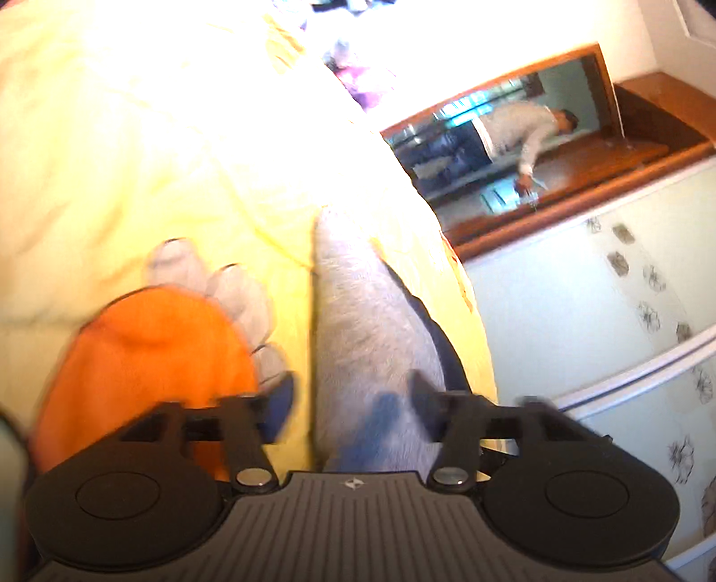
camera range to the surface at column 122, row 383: 9.2 cm
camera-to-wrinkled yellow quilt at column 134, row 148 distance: 12.5 cm
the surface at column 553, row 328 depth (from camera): 104.2 cm
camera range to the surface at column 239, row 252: 16.9 cm
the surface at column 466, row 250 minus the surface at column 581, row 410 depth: 63.6 cm
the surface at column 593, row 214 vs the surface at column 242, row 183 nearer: the surface at column 242, row 183
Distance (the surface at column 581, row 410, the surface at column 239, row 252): 107.5 cm
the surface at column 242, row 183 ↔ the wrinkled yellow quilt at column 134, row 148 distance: 7.5 cm
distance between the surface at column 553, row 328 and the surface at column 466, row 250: 56.4 cm
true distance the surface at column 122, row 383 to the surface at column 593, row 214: 162.3 cm
